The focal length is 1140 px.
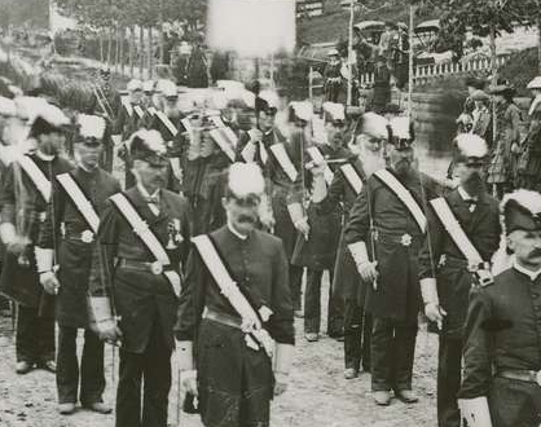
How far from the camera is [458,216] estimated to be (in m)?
6.99

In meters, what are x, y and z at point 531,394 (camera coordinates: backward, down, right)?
(-4.70, 0.75, 1.09)

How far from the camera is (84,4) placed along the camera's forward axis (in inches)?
838

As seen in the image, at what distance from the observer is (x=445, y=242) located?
23.1 feet

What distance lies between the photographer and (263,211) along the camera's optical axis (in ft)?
33.3

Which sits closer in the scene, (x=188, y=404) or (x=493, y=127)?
(x=188, y=404)

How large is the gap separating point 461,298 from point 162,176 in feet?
6.71

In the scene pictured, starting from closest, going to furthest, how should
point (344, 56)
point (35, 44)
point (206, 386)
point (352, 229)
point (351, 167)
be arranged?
1. point (206, 386)
2. point (352, 229)
3. point (351, 167)
4. point (344, 56)
5. point (35, 44)

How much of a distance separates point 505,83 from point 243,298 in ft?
29.1

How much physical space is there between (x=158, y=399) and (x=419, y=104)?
14.6 m

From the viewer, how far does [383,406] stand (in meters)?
7.94

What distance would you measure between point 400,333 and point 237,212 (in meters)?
2.89

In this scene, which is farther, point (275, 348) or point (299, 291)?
point (299, 291)

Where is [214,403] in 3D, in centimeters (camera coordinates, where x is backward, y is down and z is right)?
(-549, 92, -27)

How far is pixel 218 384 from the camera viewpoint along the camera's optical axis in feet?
18.0

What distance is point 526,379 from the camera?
472 cm

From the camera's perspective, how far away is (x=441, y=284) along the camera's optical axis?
7209 mm

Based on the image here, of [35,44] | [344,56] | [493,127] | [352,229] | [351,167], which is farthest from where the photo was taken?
[35,44]

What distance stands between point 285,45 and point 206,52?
8.21 feet

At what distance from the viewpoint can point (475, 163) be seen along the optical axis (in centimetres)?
688

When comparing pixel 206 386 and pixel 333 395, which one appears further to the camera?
pixel 333 395

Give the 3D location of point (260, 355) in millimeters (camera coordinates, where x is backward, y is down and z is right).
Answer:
(-5571, 695, -47)

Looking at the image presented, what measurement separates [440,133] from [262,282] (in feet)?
44.0
